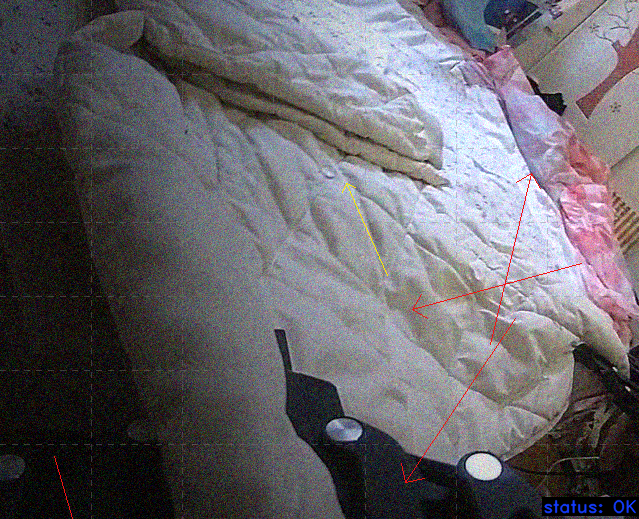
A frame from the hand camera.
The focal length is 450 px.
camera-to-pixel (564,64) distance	1652 mm
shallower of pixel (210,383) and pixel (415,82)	Pixel (210,383)
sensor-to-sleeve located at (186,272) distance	94 mm
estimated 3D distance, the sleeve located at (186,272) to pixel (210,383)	28 mm
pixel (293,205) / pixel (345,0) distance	818 mm
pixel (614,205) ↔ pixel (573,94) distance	534 mm
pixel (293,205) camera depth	331 mm
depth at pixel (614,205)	1434 mm
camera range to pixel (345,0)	921 mm
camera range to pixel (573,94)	1627 mm
